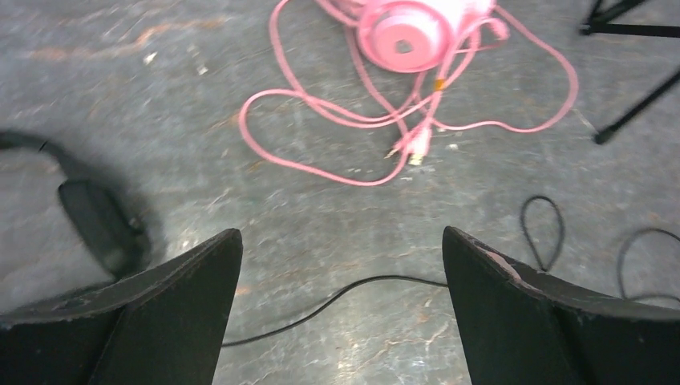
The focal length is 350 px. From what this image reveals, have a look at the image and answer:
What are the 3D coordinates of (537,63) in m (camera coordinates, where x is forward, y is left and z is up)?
(0.461, -0.258, 0.174)

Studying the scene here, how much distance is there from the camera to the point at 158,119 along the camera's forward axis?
0.323m

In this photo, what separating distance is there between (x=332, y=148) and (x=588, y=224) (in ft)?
1.175

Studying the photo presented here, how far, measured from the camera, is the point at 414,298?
1.230 feet

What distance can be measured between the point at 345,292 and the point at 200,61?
272mm

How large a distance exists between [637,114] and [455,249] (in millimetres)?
452

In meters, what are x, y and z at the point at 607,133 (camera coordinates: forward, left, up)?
(0.458, -0.350, 0.080)

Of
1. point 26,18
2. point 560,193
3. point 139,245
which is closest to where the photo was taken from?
point 139,245

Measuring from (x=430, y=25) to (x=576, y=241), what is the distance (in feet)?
1.107

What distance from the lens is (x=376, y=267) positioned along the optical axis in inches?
14.44

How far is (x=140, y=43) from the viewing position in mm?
326

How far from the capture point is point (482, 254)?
0.111 meters

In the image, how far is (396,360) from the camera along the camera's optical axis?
0.362m

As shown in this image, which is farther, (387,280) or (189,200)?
(387,280)

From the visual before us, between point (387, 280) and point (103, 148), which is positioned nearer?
point (103, 148)

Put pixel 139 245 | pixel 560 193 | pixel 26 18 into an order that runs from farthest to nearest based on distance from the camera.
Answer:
pixel 560 193 > pixel 26 18 > pixel 139 245

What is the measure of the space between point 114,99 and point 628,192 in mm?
638

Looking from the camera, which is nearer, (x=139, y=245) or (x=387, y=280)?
(x=139, y=245)

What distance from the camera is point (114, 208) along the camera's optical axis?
0.258 metres

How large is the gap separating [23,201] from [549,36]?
2.043 feet

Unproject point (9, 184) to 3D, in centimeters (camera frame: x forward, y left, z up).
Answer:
(28.6, 28.0, 0.7)

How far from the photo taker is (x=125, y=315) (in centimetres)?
6.9

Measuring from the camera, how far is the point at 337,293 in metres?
0.352
